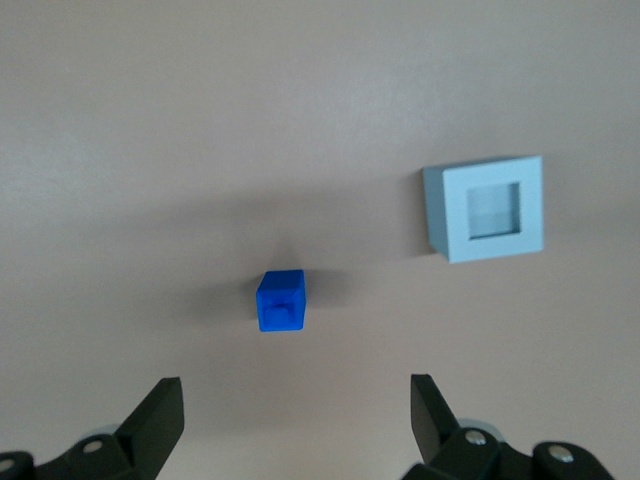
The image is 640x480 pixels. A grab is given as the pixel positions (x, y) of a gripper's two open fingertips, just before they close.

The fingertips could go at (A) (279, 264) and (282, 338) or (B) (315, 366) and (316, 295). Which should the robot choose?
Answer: A

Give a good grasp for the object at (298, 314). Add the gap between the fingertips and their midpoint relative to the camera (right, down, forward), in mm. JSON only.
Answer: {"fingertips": [[251, 304], [312, 299]], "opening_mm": 66, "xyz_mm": [-46, 66, 419]}

